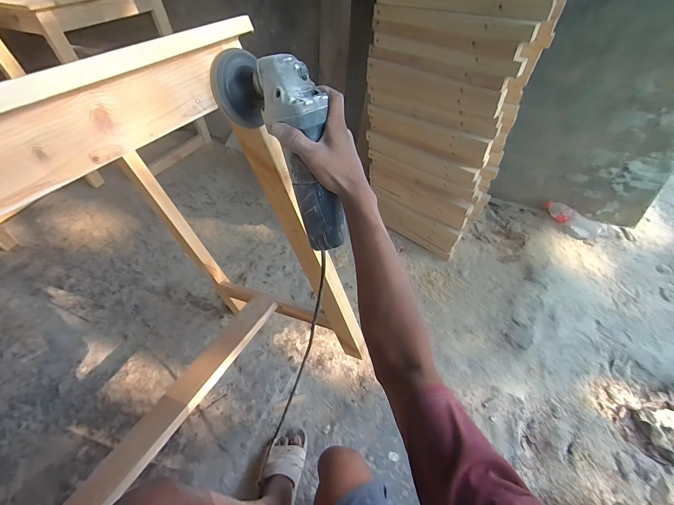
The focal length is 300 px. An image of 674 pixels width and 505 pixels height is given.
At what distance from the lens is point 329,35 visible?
4.722 ft

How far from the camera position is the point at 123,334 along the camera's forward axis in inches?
42.66

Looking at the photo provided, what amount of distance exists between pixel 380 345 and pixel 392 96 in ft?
2.936

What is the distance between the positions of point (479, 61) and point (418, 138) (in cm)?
29.8

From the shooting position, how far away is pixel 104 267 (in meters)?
1.304

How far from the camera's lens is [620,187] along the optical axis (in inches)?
48.42

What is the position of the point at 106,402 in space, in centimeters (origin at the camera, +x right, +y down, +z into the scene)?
(-69.3, 45.1, 91.4)

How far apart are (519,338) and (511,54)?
2.819 ft

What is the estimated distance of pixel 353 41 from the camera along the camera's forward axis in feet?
4.718

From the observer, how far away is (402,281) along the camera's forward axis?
39.1cm

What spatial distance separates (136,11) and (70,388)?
5.329ft

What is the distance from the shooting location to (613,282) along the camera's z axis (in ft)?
4.158

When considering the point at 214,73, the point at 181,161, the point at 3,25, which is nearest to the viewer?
the point at 214,73

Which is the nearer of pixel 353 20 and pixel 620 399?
pixel 620 399

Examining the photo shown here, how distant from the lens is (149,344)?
1.049 m

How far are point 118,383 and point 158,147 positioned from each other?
1419 millimetres

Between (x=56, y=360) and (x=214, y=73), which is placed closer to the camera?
(x=214, y=73)

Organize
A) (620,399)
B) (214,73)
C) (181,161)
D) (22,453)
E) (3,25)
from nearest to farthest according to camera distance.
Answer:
(214,73), (22,453), (620,399), (3,25), (181,161)

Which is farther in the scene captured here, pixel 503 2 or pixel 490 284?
pixel 490 284

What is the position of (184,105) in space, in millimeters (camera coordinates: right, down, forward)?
(-179, -173, 359)

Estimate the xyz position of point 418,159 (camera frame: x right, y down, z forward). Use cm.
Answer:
(29.4, -33.3, 109.7)

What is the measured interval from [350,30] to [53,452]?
188.4cm

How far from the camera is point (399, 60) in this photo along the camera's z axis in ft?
3.039
